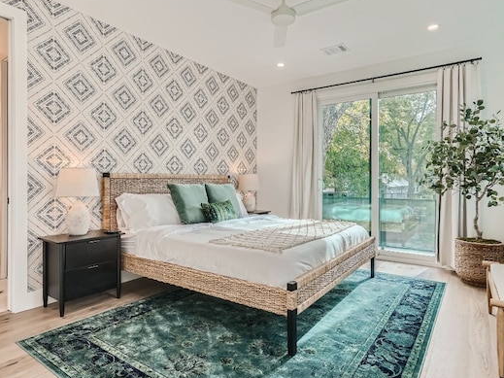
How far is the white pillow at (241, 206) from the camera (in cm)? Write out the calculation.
Endpoints: (239, 191), (244, 217)
True span ≈ 36.7 cm
Apparent span = √((244 - 239)² + (217 - 191)²) = 26 px
Focal length ≈ 320 px
Distance from the camera = focal length · true span / apparent span = 320 · 36.7 / 26 = 451.7 cm
